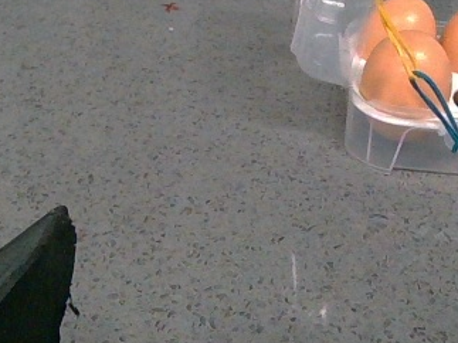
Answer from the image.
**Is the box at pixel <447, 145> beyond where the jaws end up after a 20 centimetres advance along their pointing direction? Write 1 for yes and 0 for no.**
0

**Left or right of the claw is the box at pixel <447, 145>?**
right

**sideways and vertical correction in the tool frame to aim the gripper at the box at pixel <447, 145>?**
7.8 centimetres right; 7.1 centimetres down

